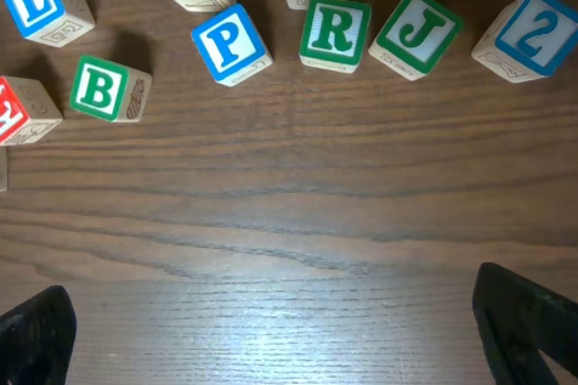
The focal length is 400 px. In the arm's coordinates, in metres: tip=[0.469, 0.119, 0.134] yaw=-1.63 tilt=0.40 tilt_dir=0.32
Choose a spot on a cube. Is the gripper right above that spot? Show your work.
Cube: at (533, 35)
Where the gripper would land: (298, 211)
Error right in the picture ≈ 0.108 m
Error up in the picture ≈ 0.089 m
Picture right, in the arm's axes = (cos(yaw), sin(yaw)) = (cos(-1.63), sin(-1.63)) = (-0.059, -0.998)
Picture up, in the arm's axes = (-sin(yaw), cos(yaw)) = (0.998, -0.059)
Move = error right × picture right + error up × picture up = 0.108 × (-0.059, -0.998) + 0.089 × (0.998, -0.059) = (0.082, -0.113) m
Target = tip + move = (0.469, 0.119) + (0.082, -0.113) = (0.551, 0.006) m
Distance to move = √(0.082² + (-0.113)²) = 0.140 m
Lined up (within 0.02 m)? 0.140 ≥ 0.02, so no
